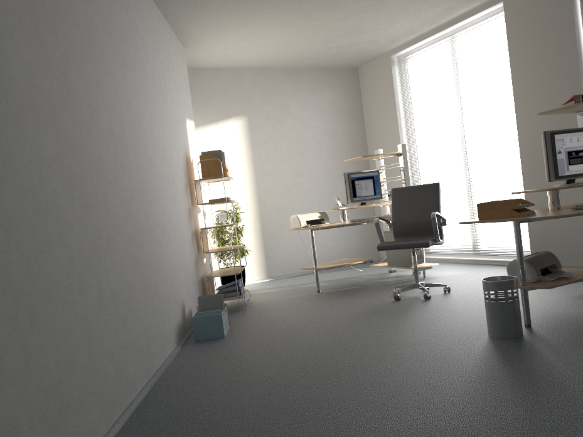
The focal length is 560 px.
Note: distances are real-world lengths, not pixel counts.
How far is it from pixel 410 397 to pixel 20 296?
1.81 meters

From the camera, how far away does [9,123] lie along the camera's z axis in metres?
2.04

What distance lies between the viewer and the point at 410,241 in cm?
504

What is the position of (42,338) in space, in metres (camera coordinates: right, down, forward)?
(-0.95, 0.46, 2.09)

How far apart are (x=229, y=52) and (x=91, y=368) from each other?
5233 millimetres

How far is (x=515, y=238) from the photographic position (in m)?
3.71

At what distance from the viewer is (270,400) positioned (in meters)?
2.88

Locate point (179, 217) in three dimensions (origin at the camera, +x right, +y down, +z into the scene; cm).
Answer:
(-101, -1, 501)

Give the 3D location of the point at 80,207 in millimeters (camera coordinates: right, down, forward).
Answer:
(-1009, -54, 2643)

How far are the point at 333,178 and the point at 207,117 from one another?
6.91ft

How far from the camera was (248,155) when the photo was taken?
305 inches

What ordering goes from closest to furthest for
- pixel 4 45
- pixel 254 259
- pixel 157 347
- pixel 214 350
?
pixel 4 45 < pixel 157 347 < pixel 214 350 < pixel 254 259

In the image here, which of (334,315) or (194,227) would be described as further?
(194,227)

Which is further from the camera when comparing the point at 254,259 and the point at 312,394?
the point at 254,259

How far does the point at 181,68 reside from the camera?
611 cm

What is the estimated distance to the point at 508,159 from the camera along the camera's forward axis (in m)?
6.56

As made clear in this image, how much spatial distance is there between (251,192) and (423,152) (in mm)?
2460

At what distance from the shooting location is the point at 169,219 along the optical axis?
15.0 ft

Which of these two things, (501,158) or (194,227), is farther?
(501,158)

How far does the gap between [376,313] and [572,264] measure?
241cm

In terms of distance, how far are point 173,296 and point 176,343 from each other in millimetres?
371

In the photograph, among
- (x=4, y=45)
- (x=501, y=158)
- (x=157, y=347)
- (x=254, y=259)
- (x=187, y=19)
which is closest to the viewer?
(x=4, y=45)

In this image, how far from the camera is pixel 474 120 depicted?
6.94 metres
